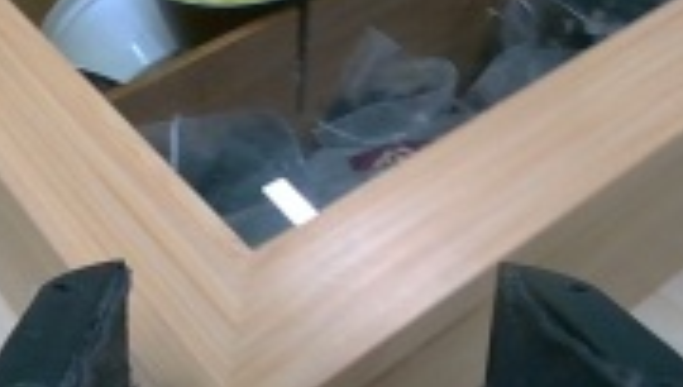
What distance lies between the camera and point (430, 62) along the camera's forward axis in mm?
219

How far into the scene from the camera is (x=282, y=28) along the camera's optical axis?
7.25 inches

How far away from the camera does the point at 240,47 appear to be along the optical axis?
0.178 m

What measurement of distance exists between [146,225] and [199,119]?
0.160ft

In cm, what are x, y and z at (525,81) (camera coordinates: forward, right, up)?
(21.8, 4.5, 2.8)

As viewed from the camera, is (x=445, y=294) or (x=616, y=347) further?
(x=445, y=294)

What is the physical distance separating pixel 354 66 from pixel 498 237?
0.087 meters

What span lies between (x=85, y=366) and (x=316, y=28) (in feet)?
0.429

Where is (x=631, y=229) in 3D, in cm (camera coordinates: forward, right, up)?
(17.2, 5.7, -0.8)

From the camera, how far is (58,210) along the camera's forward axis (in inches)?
5.03

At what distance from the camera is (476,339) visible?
0.148m

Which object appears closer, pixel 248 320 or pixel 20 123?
pixel 248 320

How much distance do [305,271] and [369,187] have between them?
0.020 metres

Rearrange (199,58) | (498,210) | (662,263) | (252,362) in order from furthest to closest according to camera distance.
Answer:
(662,263) → (199,58) → (498,210) → (252,362)

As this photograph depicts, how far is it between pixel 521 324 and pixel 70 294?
48 millimetres

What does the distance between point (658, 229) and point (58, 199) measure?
129mm

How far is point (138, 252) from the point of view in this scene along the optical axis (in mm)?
124

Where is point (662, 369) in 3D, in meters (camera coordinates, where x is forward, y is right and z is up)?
(0.076, 0.028, -0.016)

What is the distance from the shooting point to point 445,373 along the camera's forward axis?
0.493ft

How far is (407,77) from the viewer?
21.6 centimetres

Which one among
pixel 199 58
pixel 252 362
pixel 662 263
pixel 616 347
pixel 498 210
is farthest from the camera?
pixel 662 263

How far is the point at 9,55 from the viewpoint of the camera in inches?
5.94
